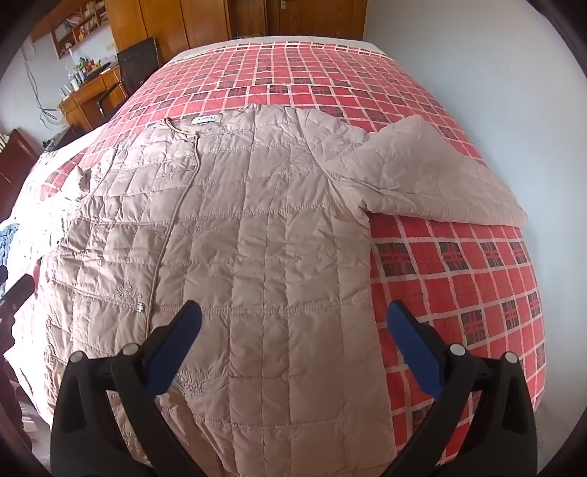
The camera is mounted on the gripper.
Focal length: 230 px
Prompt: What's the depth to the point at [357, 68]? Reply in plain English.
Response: The point at [357, 68] sits about 49.4 cm away.

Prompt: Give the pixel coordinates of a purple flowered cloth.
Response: I can't see the purple flowered cloth here.

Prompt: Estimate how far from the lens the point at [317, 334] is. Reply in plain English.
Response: It's roughly 17.9 cm from the lens.

